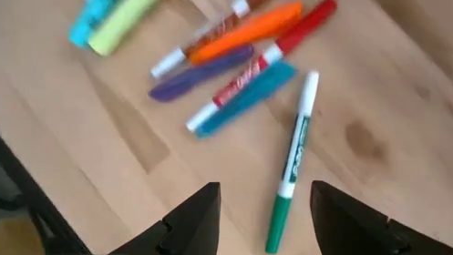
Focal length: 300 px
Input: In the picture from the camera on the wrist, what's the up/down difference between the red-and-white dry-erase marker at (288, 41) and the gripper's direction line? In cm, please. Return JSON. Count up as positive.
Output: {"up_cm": 5.0}
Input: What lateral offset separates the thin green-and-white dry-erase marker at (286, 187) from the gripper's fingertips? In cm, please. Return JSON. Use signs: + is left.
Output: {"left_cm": -2.5}
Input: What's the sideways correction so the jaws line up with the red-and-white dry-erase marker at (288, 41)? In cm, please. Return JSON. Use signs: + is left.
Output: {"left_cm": -2.4}
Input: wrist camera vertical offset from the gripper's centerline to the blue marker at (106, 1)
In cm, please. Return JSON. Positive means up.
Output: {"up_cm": 7.8}
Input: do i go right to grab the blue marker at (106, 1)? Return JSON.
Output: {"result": false}
